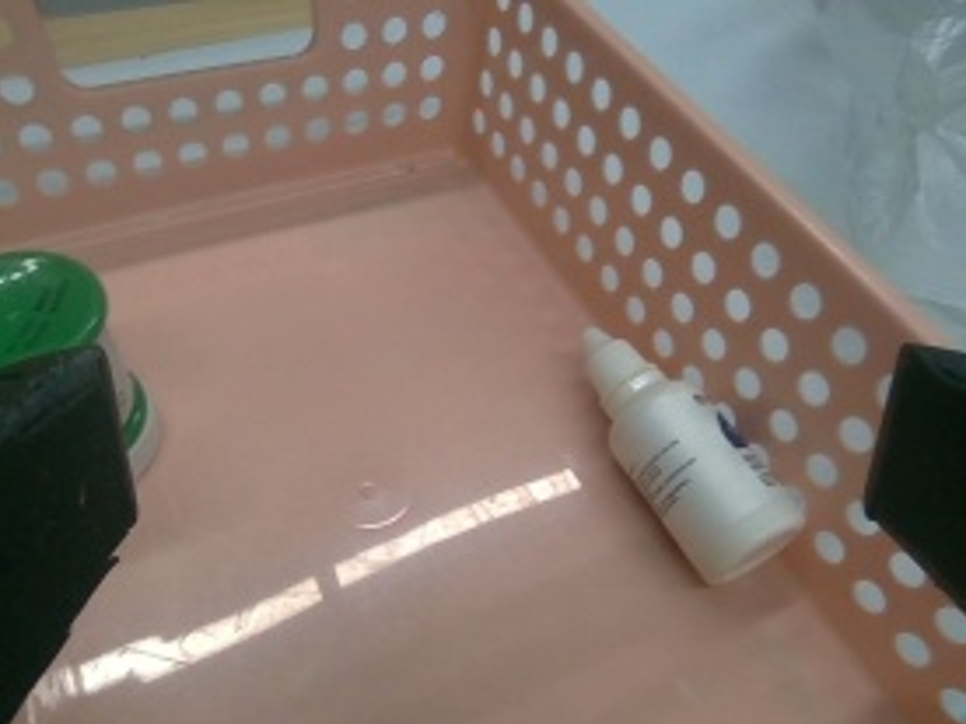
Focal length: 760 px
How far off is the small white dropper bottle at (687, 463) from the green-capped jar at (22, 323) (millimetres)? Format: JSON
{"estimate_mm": 164}
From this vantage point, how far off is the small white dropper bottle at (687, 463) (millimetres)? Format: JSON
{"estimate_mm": 199}
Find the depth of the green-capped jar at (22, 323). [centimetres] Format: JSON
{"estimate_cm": 17.0}
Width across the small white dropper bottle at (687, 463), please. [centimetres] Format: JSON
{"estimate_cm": 2.9}
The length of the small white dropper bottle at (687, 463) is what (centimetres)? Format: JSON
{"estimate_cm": 8.0}
